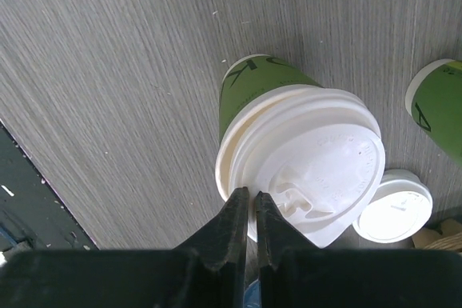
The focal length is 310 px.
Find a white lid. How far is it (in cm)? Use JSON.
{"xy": [398, 210], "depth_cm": 33.7}
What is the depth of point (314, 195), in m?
0.160
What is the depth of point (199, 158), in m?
0.284
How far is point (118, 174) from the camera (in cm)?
27.6
